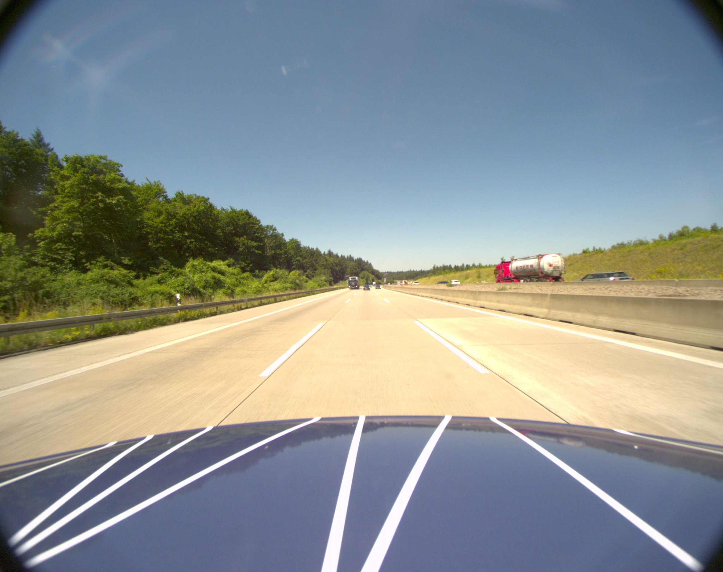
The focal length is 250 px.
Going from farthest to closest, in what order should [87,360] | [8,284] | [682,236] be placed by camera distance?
1. [682,236]
2. [8,284]
3. [87,360]

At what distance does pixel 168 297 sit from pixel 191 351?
11836mm

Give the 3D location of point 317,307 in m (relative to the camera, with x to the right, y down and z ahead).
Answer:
(-3.42, 1.42, 19.11)

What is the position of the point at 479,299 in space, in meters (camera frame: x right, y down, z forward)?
(7.21, 0.65, 15.70)

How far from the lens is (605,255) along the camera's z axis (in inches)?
1510

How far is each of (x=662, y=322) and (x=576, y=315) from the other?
98.3 inches

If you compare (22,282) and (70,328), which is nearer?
(70,328)

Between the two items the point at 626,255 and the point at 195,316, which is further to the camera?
the point at 626,255

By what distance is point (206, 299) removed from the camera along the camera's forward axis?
1947 cm

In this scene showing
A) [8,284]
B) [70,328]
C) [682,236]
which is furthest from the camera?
[682,236]

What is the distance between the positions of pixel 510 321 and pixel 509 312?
284 centimetres

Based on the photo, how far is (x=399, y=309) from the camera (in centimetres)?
1582

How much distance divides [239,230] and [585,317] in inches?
2345

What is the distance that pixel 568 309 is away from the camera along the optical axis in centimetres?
899

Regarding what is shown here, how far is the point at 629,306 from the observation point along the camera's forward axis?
689 cm

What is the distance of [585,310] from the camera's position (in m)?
8.31

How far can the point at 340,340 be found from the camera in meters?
7.75

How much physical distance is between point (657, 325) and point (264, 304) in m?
21.8

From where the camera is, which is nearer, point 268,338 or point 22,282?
point 268,338

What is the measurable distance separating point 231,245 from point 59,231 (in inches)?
1212

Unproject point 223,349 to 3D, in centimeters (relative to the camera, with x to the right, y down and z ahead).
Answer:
(-382, 166, 696)

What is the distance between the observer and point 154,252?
115 feet

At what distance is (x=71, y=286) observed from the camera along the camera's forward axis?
13159 millimetres
